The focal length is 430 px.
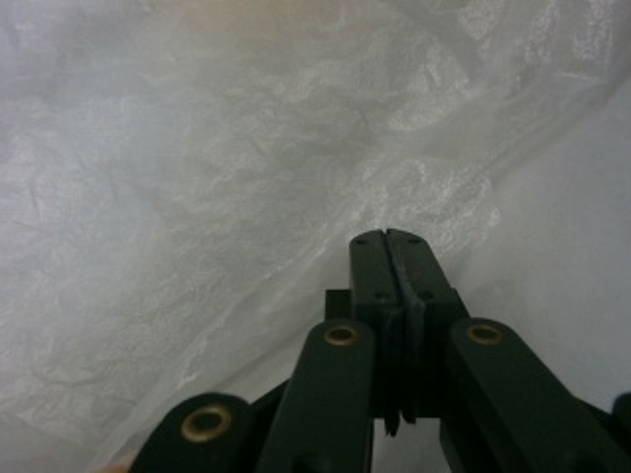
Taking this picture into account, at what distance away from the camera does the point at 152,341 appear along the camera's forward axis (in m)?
0.125

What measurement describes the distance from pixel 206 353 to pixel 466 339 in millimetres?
70

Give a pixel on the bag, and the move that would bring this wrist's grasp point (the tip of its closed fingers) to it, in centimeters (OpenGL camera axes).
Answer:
(229, 198), offset (-4.6, 2.0, -2.4)

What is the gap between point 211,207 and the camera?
0.137 metres

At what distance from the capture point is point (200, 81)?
160 mm

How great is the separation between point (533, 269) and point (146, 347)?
0.108m

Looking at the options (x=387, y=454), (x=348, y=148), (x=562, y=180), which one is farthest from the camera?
(x=348, y=148)

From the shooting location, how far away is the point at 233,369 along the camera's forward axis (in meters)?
0.104

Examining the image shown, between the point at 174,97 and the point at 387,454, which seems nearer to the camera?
the point at 387,454

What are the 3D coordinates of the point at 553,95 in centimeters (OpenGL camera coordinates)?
(7.4, 4.4, -12.7)

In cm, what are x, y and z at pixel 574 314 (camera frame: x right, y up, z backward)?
(6.5, -2.0, -10.2)

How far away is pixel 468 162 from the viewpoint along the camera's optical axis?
0.124 meters

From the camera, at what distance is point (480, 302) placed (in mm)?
108

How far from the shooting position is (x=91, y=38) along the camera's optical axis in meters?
0.179

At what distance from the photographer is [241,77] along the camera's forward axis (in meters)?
0.156

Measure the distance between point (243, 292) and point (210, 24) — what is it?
0.108m

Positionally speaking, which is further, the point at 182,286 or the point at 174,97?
the point at 174,97
